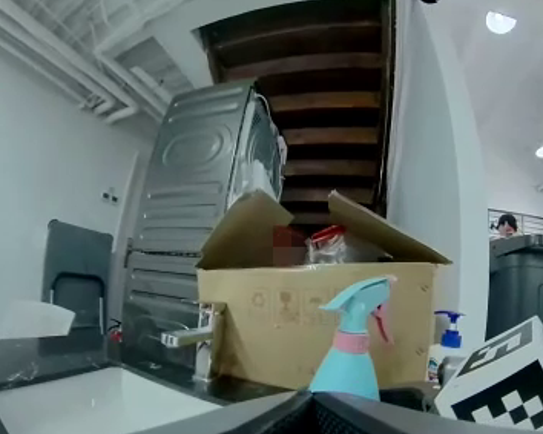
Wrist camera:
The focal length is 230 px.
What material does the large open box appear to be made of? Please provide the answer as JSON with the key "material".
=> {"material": "cardboard"}
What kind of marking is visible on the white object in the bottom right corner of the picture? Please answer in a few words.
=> A black and white checkered pattern
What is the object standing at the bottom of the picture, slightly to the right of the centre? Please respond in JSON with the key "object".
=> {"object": "spray bottle"}
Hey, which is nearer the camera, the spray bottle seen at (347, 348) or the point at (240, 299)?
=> The spray bottle seen at (347, 348)
